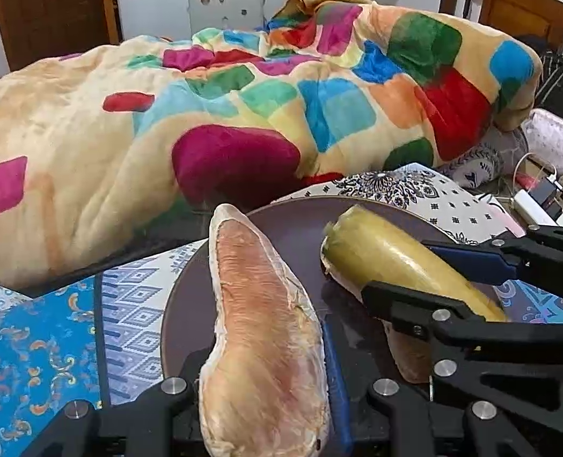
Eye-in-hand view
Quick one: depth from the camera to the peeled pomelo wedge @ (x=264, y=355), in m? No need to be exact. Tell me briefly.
Close to 0.09 m.
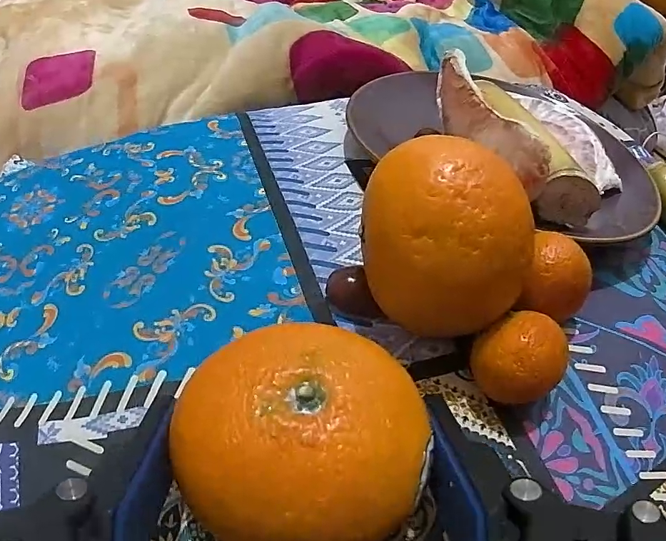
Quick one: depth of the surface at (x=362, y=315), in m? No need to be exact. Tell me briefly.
Close to 0.16 m.
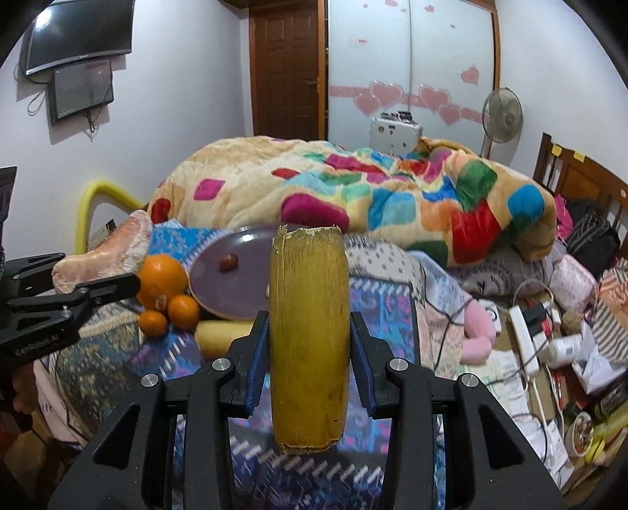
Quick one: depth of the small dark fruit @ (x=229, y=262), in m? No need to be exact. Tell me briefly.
Close to 0.30 m.
